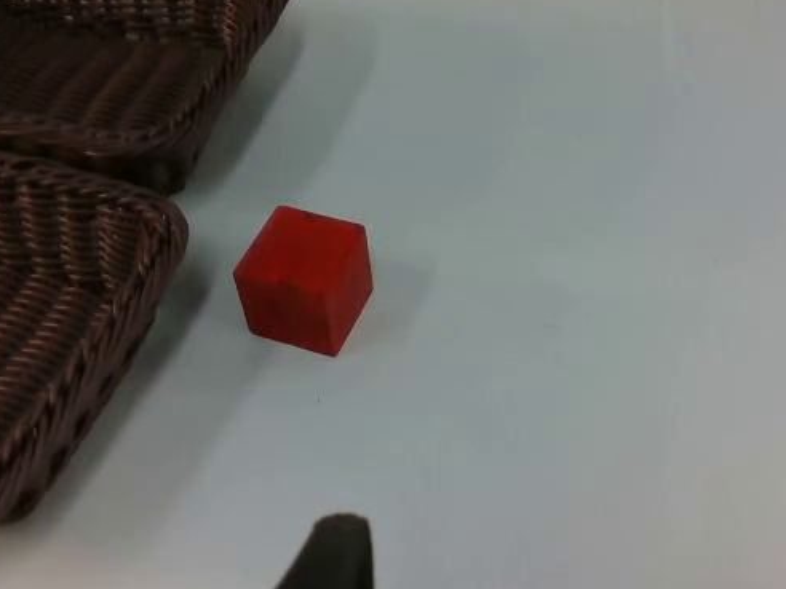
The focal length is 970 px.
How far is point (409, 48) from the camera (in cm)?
64.9
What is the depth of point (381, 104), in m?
0.61
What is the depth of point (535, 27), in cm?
65.7
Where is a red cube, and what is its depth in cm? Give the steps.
Pixel: (304, 278)
Endpoints: (286, 341), (321, 215)
Apparent span = √((321 - 286)² + (341 - 215)²) = 131 px
Actual span ≈ 6.6 cm
Depth = focal length × actual span / apparent span = 970 × 6.6 / 131 = 48.9 cm
